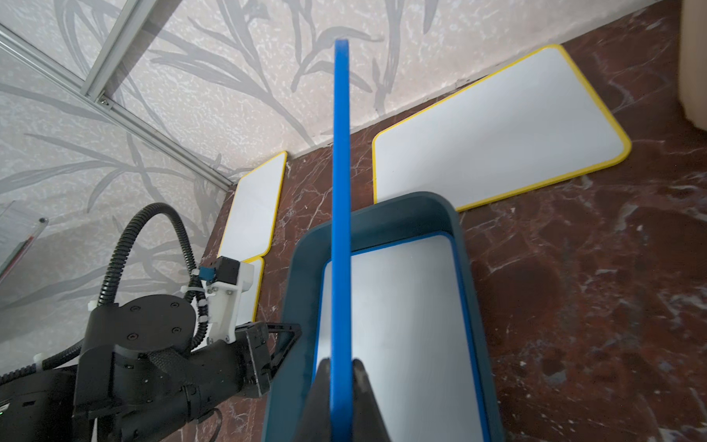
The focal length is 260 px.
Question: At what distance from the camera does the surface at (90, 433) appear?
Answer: Somewhere near 17.9 cm.

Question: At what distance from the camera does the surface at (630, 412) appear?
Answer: Somewhere near 21.9 cm.

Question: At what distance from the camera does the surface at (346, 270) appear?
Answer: Somewhere near 7.7 cm.

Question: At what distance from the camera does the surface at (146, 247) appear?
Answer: Somewhere near 68.3 cm.

